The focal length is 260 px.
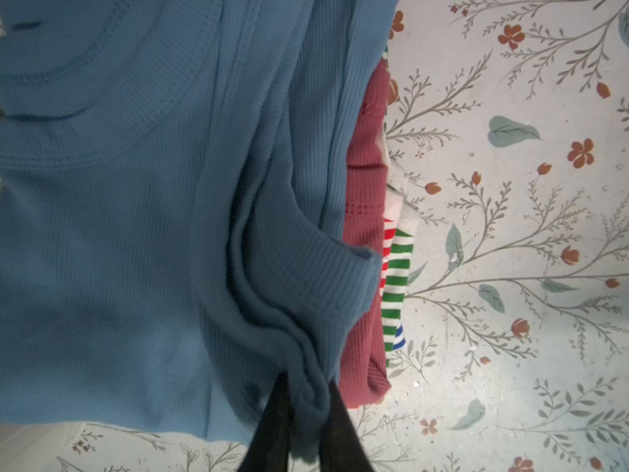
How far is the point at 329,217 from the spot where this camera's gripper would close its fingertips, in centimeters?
5.8

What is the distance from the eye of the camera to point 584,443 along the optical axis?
0.613ft

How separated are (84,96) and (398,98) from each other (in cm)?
16.5

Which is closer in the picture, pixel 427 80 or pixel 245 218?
pixel 245 218

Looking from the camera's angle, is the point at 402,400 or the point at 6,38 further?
the point at 402,400

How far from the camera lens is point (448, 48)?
0.557 ft

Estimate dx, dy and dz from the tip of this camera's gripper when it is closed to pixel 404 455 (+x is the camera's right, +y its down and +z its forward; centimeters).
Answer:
(6.7, 9.4, 9.4)

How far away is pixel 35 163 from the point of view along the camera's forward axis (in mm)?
105

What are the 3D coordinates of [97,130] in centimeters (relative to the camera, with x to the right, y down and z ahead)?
(-8.9, -4.0, 10.3)

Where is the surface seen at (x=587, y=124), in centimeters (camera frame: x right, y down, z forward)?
(16.9, -6.5, 17.2)

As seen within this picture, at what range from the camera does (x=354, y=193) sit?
11.7 cm

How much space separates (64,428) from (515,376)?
0.304 meters

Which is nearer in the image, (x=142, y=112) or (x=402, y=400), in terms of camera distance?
(x=142, y=112)

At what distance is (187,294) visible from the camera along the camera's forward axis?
11.1 centimetres

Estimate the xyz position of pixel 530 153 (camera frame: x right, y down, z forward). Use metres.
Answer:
(0.136, -0.049, 0.174)

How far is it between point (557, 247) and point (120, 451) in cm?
33.6

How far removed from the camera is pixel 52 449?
6.51 inches

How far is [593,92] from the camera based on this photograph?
0.171 metres

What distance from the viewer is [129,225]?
4.27 inches

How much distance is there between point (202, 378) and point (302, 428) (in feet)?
0.196

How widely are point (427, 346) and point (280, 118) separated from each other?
166 mm

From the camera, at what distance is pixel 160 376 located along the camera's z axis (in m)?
0.110

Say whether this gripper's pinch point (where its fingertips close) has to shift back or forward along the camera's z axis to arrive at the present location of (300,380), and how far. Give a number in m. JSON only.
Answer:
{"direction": "back", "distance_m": 0.020}

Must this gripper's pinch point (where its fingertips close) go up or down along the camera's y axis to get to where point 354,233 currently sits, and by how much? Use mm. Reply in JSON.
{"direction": "up", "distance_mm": 52}

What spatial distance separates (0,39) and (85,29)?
4.1 centimetres
